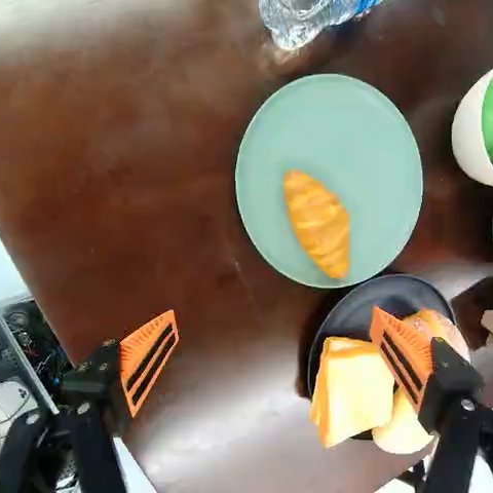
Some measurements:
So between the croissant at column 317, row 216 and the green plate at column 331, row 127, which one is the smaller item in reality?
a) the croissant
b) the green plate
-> a
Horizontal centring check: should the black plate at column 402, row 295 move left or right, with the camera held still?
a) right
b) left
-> b
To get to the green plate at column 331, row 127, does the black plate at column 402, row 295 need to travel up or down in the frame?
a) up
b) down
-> a
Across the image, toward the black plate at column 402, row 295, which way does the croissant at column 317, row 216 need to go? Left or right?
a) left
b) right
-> b
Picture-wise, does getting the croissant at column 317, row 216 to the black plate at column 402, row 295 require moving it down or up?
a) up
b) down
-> b
